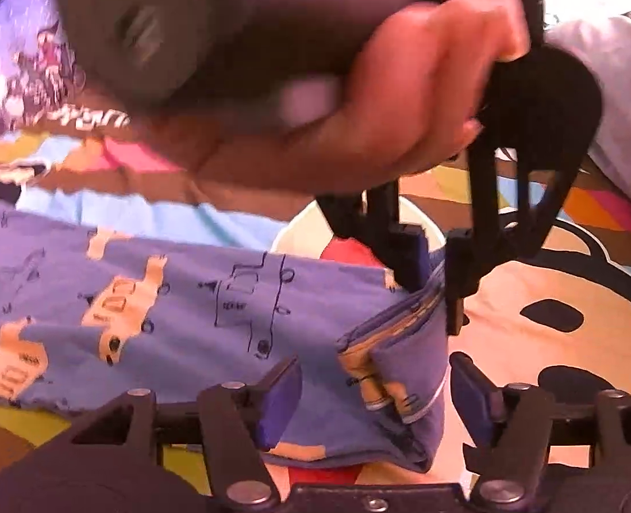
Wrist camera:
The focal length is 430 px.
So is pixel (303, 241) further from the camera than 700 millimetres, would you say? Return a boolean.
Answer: False
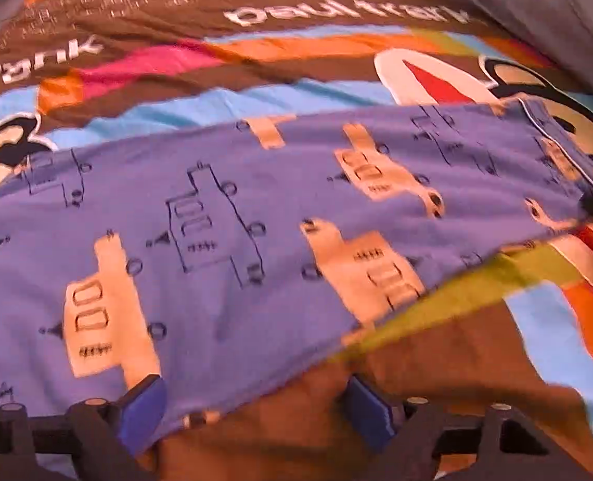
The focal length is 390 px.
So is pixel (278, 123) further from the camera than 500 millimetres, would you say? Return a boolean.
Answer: False
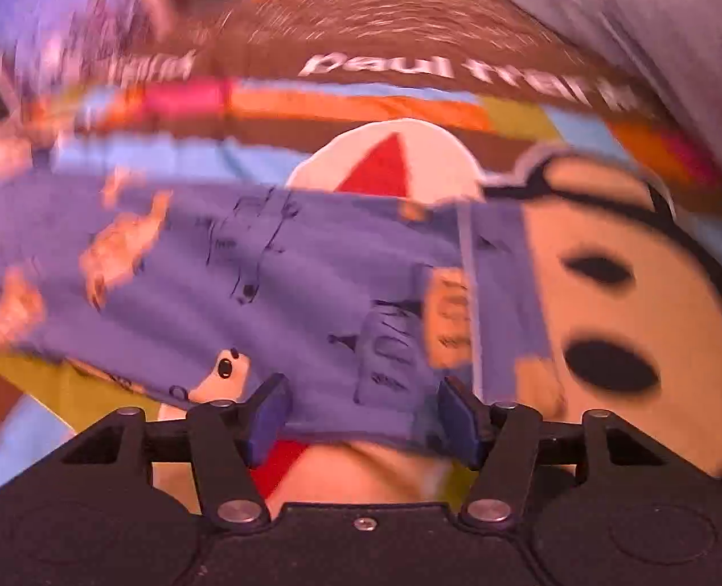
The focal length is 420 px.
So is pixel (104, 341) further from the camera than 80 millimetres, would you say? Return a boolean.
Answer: True
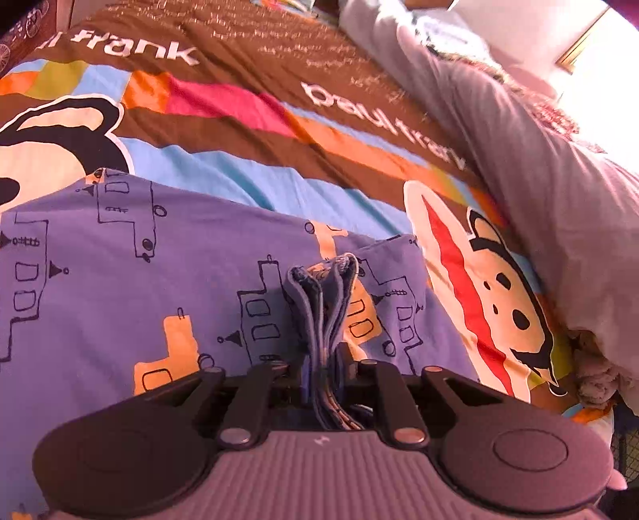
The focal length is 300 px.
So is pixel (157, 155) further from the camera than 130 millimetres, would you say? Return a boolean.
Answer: True
